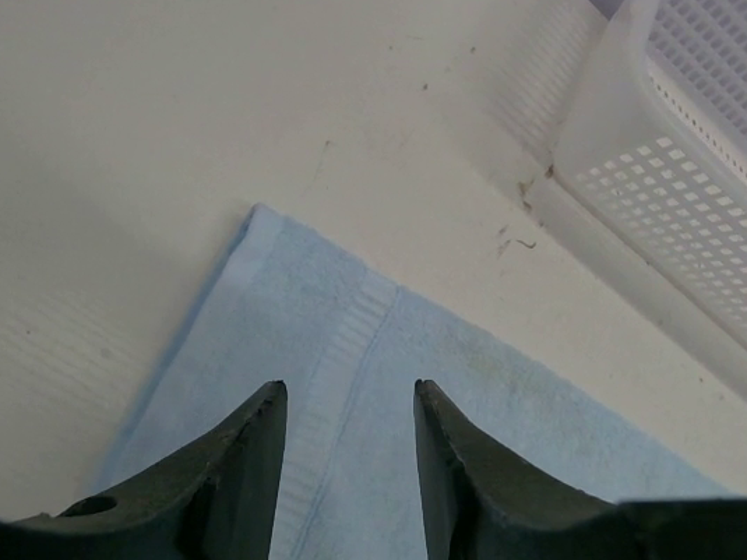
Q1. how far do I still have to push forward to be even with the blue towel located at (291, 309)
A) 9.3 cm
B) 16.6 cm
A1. A

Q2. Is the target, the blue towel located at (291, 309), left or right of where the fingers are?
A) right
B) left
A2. B

